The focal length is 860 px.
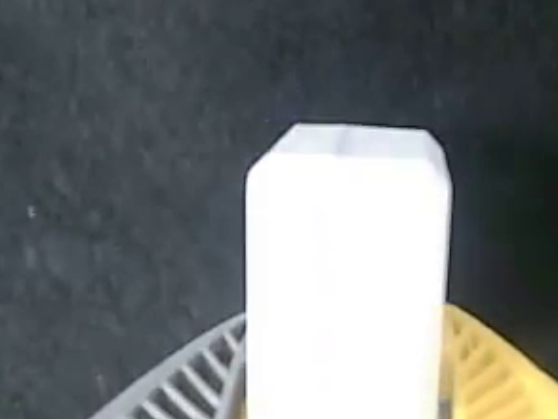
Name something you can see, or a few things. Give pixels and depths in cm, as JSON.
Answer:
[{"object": "white rectangular socket block", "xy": [345, 231], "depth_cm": 10.0}]

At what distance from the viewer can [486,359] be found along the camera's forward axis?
0.112m

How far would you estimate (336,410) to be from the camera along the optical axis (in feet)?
0.347

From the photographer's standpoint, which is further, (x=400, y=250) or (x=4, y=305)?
(x=4, y=305)

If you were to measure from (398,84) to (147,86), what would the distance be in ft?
0.122

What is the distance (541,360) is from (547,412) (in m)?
0.025

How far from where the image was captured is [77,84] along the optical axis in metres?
0.132

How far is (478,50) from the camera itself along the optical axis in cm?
11.9

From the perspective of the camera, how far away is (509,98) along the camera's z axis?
11.9 cm

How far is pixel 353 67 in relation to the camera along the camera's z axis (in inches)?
4.83

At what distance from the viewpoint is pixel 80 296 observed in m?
0.138

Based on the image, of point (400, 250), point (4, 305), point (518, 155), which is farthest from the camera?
point (4, 305)

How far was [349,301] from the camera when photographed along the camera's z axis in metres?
0.102

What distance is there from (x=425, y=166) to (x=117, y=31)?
0.055 metres

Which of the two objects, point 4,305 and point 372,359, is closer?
point 372,359

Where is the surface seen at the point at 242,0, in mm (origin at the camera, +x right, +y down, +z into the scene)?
(-5, -30, 124)

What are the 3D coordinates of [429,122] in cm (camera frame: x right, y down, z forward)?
(2.1, -1.2, 12.2)

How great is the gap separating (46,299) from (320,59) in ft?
0.189
